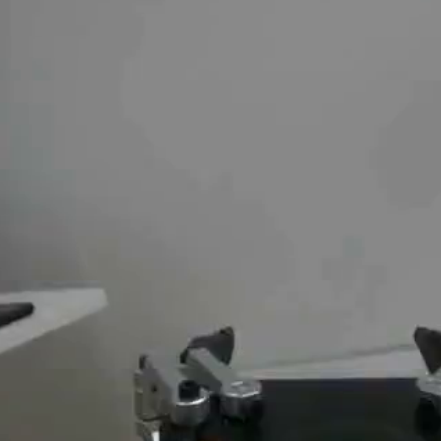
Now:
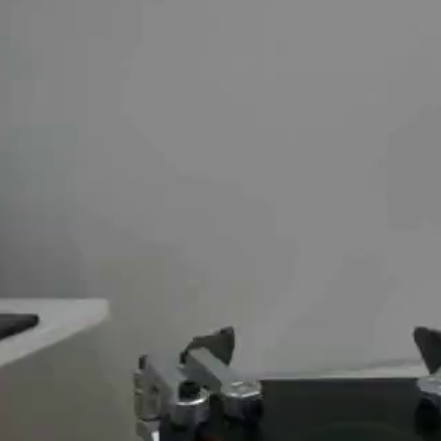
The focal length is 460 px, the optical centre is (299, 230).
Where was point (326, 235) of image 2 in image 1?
[323, 221]
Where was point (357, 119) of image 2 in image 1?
[351, 103]
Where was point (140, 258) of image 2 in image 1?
[136, 250]
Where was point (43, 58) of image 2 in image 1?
[32, 50]
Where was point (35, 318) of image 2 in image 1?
[30, 307]
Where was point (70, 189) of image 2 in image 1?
[62, 182]
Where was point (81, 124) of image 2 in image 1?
[72, 115]
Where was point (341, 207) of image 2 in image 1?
[338, 192]
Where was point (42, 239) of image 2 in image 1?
[35, 234]
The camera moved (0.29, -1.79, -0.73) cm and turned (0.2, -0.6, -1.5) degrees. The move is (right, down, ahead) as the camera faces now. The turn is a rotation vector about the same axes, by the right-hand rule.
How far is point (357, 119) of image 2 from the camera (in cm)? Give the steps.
In image 1: (351, 103)
Lens distortion: small
Corrected for the turn = (351, 103) rotated by (-0.2, 0.6, 1.5) degrees = (359, 106)
Parallax in y = 106 - 119 = -13 px
Pixels from centre = 106 - 230 = -124 px
Depth = (focal length × move down - pixels from centre × move ahead) / parallax = (460 × (-1.79) - (-124) × (-0.73)) / (-13) = (-823.4 - 90.52) / (-13) = -913.92 / (-13) = 70.3 cm
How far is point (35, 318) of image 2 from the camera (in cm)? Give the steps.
In image 1: (30, 307)
Lens distortion: small
Corrected for the turn = (30, 307) rotated by (-0.2, 0.6, 1.5) degrees = (34, 301)
Parallax in y = 301 - 318 = -17 px
Pixels from centre = 301 - 230 = 71 px
Depth = (focal length × move down - pixels from centre × move ahead) / parallax = (460 × (-1.79) - 71 × (-0.73)) / (-17) = (-823.4 - (-51.83)) / (-17) = -771.57 / (-17) = 45.4 cm
